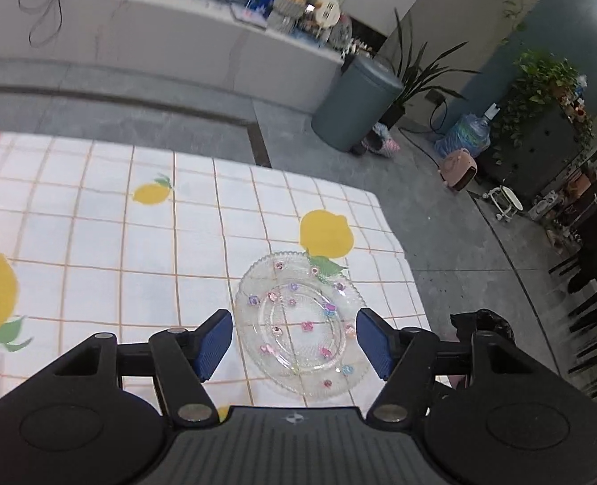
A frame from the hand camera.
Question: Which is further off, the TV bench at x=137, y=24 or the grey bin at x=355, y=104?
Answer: The grey bin

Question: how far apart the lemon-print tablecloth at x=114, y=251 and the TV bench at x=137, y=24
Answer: ~109.4cm

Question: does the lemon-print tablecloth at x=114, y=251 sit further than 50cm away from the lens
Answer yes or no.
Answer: No

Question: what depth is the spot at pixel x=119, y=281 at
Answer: ~23.9cm

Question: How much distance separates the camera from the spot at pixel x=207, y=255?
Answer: ~29.7cm

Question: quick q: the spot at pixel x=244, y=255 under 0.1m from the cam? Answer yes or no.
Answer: No

